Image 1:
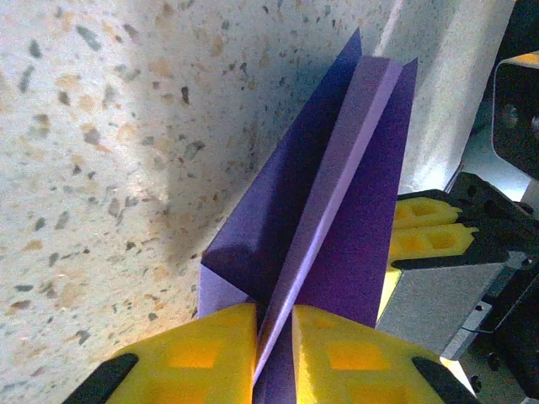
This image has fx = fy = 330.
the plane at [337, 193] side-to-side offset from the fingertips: right: 1.3 centimetres
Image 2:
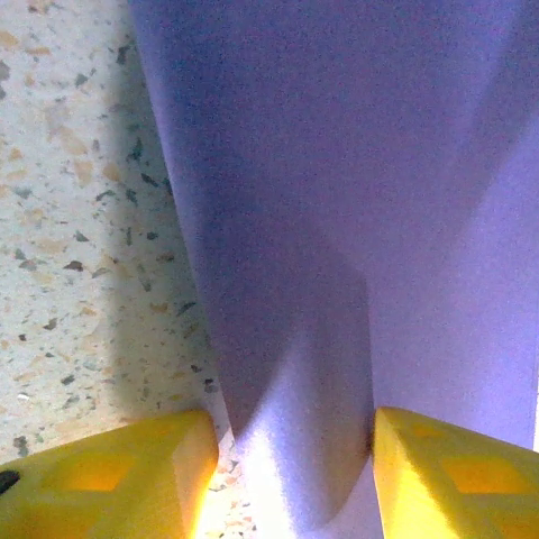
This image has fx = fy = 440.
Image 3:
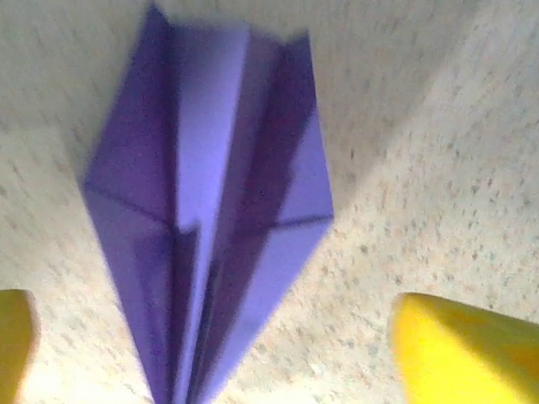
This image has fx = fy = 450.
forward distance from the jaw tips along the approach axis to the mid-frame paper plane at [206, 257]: 7.9 centimetres
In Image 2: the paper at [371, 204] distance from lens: 8.5 centimetres
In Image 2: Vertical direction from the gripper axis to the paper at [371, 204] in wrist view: up
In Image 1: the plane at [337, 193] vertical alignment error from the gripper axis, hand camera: up: 4.3 centimetres
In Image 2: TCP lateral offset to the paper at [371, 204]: right: 1.6 centimetres
